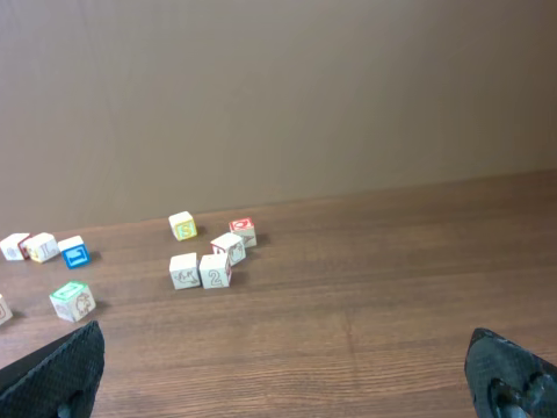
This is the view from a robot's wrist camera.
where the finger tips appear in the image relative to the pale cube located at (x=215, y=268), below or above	Below.
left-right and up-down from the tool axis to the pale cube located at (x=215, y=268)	Left 8.2 centimeters, then down 17.1 centimeters.
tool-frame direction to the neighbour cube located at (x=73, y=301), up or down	Down.
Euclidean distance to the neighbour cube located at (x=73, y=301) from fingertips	39.4 centimeters.
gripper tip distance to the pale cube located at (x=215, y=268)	34.8 centimeters.
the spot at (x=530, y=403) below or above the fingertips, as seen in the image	Below.
